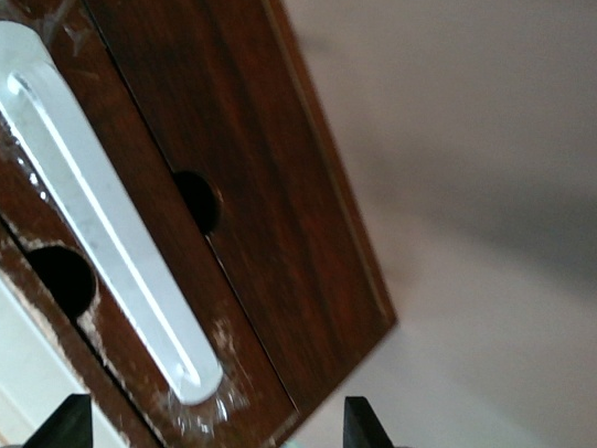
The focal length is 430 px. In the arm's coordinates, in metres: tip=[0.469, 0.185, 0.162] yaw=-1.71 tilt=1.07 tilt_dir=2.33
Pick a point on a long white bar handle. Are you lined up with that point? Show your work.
Long white bar handle: pixel (95, 211)
Where the gripper would land if lowered straight down: (459, 167)
Error right in the image ≈ -0.093 m
Error up in the image ≈ 0.014 m, after correcting for the viewing angle (in raw pixels, the point is below the landing spot)
Image right, in the arm's axes = (cos(yaw), sin(yaw)) = (cos(-1.71), sin(-1.71)) = (-0.139, -0.990)
Image up, in the arm's axes = (-sin(yaw), cos(yaw)) = (0.990, -0.139)
Move = error right × image right + error up × image up = -0.093 × (-0.139, -0.990) + 0.014 × (0.990, -0.139) = (0.027, 0.090) m
Target = tip + move = (0.469, 0.185) + (0.027, 0.090) = (0.496, 0.275) m
Distance to move = √(0.027² + 0.090²) = 0.094 m
Lined up (within 0.02 m)? 0.094 ≥ 0.02, so no
